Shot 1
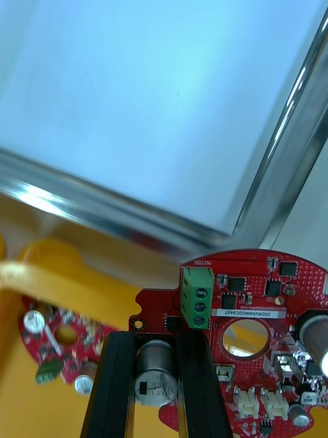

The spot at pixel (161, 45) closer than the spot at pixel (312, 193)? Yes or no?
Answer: Yes
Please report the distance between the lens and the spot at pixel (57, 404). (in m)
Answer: 0.230 metres
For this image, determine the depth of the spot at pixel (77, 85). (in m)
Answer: 0.185 metres
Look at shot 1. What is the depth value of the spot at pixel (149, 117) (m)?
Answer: 0.193 metres
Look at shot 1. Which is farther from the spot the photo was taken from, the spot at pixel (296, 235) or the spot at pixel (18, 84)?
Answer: The spot at pixel (296, 235)
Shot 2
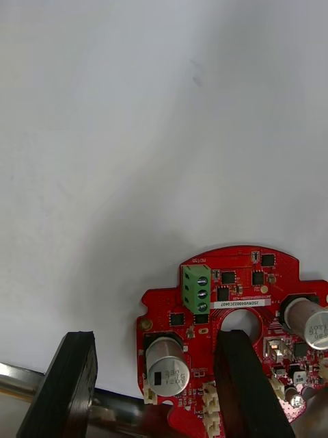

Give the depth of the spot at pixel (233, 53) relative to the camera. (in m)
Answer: 0.101 metres
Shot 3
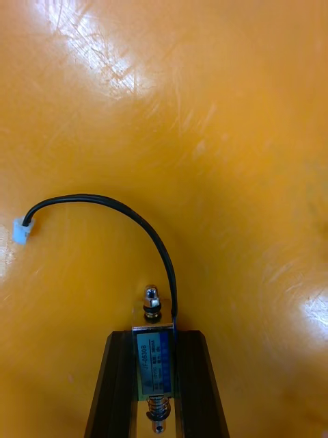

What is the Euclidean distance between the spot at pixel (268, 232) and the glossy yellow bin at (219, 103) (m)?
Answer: 0.047 metres
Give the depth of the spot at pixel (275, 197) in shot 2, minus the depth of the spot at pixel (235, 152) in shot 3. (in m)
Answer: 0.025 metres
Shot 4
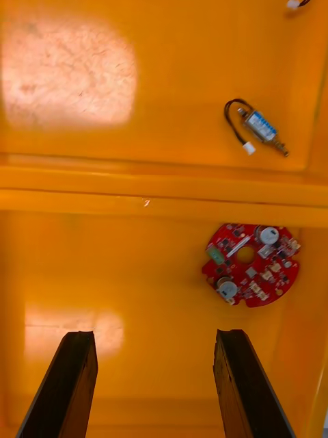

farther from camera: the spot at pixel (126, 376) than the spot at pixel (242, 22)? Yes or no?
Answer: Yes
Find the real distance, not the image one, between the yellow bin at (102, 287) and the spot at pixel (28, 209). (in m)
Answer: 0.121 metres
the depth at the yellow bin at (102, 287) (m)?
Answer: 0.271 metres
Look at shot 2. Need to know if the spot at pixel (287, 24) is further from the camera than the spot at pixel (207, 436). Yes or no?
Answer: No
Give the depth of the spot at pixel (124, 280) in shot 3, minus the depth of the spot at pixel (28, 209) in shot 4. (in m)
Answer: -0.084 metres
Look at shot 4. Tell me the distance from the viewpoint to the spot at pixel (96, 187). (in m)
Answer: 0.183 metres
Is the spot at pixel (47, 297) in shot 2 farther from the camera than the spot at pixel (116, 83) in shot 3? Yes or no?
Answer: Yes
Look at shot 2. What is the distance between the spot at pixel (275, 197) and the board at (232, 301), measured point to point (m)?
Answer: 0.048 metres
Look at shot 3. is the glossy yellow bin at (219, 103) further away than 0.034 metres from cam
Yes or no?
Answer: Yes
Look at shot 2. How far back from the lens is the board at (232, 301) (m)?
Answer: 0.116 metres
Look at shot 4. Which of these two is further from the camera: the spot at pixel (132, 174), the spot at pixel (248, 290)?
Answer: The spot at pixel (248, 290)
